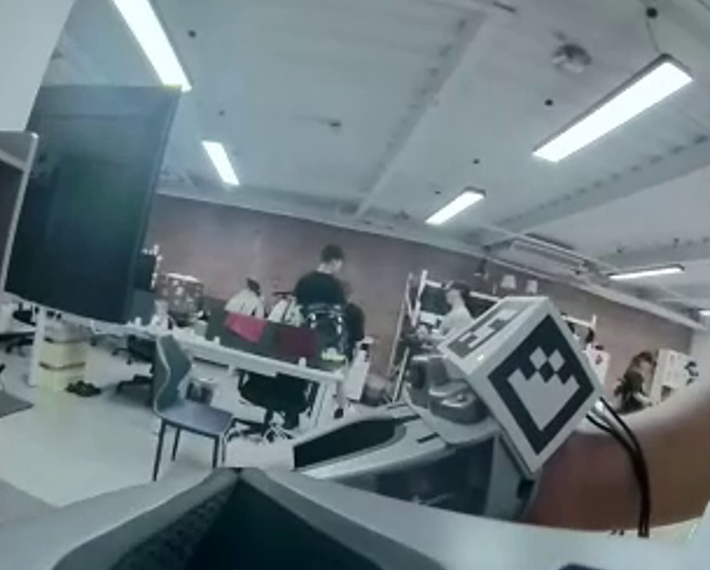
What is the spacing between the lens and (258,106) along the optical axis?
120.27 inches

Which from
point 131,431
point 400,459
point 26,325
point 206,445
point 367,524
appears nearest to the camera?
point 367,524

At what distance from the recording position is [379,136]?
11.277 ft

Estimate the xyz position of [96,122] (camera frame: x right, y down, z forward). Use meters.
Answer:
(-0.719, -0.503, 0.787)

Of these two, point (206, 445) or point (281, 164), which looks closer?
point (206, 445)

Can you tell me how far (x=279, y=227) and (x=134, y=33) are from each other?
120.66 inches

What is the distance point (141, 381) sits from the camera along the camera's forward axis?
2922mm

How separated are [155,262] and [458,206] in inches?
119.66

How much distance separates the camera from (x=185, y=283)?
2471 millimetres

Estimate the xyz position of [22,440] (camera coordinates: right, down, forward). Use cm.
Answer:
(-191.2, 97.8, 135.4)

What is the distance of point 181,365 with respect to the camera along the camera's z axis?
1826 mm

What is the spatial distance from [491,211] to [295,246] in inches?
104.64

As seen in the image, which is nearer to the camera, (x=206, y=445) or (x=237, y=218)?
(x=206, y=445)

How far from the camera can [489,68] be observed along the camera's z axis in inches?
89.55

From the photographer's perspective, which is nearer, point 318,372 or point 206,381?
point 318,372

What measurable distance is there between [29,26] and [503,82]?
2.753m

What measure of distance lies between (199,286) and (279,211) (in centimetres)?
209.3

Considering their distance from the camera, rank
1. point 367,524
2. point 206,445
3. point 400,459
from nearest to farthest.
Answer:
1. point 367,524
2. point 400,459
3. point 206,445

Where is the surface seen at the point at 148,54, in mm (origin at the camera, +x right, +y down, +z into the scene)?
(-1140, -1444, 1652)

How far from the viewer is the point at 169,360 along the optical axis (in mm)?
1661

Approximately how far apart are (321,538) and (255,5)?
102.69 inches

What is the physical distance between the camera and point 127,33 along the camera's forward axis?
1940mm

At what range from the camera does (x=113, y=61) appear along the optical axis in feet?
7.347
